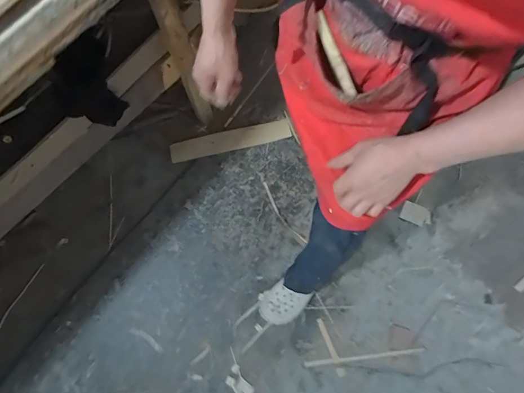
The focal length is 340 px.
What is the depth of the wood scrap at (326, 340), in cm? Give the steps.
Edges: (318, 318), (335, 358)
Physical size ~ 13.5 cm
Size in the image = sqrt((335 - 318)**2 + (358 - 318)**2) = 43 px
Depth = focal length * physical size / size in the image = 340 * 13.5 / 43 = 106.7 cm
